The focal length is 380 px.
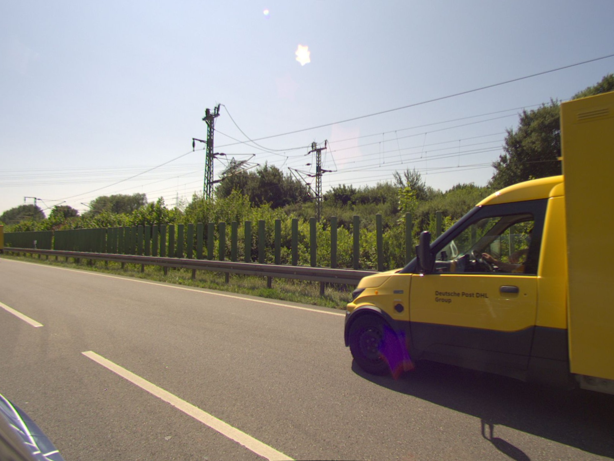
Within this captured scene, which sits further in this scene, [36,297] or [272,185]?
[272,185]

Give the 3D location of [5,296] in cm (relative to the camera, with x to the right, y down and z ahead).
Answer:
(-785, 167, 1032)

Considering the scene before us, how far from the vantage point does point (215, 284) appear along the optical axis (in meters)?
11.6

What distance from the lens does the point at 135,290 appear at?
11.1m

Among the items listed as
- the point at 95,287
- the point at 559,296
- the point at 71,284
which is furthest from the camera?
the point at 71,284

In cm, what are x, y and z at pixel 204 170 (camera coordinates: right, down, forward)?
(-786, -451, 2990)

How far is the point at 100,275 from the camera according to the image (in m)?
16.0

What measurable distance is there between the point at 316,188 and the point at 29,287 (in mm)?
29580

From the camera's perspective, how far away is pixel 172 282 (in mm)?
12725

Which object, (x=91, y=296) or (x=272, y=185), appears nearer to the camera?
(x=91, y=296)

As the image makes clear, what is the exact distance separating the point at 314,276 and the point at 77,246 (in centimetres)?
1822

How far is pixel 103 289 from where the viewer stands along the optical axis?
37.8ft

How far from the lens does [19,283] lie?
44.1 ft

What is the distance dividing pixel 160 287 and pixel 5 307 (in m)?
3.64

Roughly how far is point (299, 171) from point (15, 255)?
79.1 ft

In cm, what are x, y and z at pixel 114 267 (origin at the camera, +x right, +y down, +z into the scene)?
(-909, 171, 1851)

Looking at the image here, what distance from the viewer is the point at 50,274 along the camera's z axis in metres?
16.9

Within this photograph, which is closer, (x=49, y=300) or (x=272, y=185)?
(x=49, y=300)

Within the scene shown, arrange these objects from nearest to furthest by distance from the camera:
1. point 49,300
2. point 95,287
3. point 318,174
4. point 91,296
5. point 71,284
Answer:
point 49,300 < point 91,296 < point 95,287 < point 71,284 < point 318,174

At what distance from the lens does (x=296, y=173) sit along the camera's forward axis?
36.2 m

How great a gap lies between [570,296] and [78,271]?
66.1 ft

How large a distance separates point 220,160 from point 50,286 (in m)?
20.4

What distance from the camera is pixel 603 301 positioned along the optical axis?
2.67m
